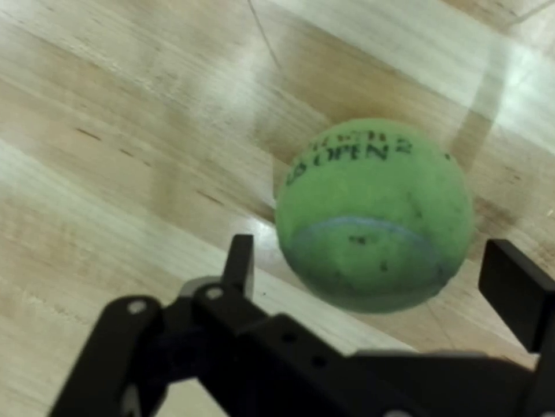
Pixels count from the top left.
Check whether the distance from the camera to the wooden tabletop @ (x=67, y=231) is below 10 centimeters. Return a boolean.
false

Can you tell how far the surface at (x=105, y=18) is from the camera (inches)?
6.8 inches

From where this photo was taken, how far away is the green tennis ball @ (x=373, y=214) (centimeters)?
11.6 centimeters

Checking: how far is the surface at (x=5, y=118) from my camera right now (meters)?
0.199 meters

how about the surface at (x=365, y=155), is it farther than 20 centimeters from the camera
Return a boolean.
false

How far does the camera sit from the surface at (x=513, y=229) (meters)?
0.176 meters

